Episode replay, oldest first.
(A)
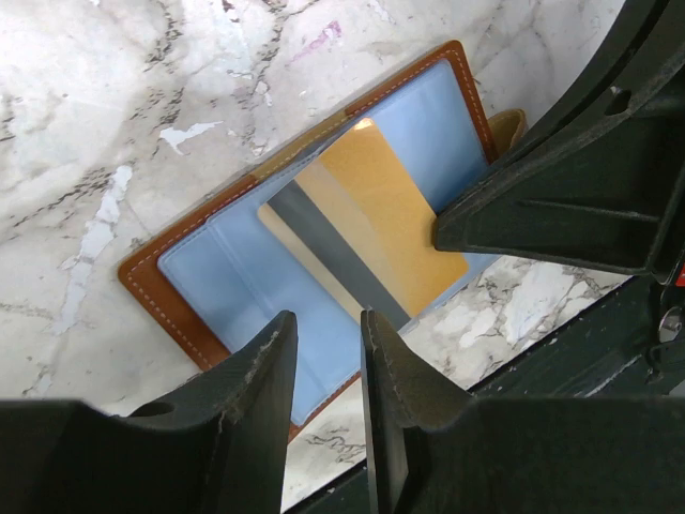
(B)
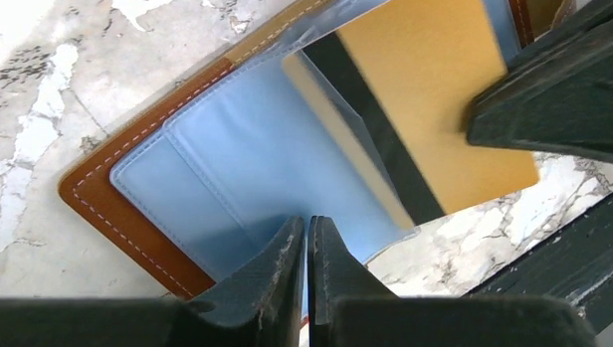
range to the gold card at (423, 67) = 4.7 in
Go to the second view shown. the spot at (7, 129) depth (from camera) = 4.4 in
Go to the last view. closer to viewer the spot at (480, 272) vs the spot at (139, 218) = the spot at (139, 218)
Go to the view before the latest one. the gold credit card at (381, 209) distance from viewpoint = 7.2 in
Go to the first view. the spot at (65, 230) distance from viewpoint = 5.8 in
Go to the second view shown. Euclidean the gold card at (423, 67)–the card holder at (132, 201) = 3.6 in
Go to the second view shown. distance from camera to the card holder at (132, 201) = 5.0 in
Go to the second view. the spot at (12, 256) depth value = 4.8 in
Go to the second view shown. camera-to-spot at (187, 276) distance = 5.6 in
